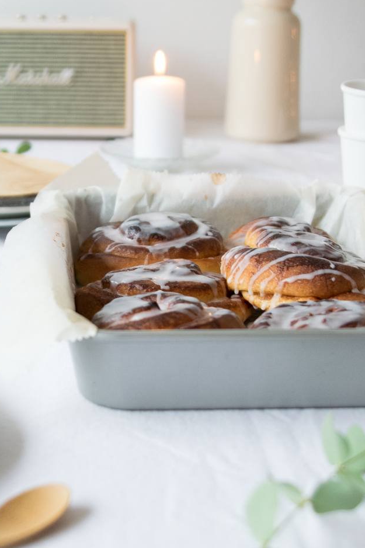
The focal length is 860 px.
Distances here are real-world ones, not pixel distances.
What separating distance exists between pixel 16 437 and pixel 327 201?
502mm

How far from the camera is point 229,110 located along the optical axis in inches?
66.5

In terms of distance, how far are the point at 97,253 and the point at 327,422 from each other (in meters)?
0.36

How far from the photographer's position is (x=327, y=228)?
3.11 feet

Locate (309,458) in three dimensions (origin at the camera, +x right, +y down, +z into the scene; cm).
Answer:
(8, 12, 57)

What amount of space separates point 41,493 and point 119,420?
11 centimetres

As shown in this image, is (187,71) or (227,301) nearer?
(227,301)

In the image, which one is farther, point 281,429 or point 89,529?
point 281,429

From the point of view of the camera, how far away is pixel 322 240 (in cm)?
81

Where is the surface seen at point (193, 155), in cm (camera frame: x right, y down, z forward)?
(2, -20, 142)

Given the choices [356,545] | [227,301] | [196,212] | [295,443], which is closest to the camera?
[356,545]

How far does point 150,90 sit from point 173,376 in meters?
0.89

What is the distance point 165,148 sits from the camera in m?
1.40

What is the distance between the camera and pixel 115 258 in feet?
2.64

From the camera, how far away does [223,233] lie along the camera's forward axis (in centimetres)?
97

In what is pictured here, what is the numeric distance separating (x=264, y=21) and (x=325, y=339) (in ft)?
3.70

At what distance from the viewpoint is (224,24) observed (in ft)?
6.22

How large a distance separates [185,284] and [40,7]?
132 cm

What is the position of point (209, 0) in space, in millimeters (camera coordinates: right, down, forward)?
(60, -611, 1875)

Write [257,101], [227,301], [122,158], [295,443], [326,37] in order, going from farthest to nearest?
[326,37] → [257,101] → [122,158] → [227,301] → [295,443]

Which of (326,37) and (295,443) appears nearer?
(295,443)

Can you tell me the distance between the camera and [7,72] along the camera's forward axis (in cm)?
163

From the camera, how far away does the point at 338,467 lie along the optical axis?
1.71ft
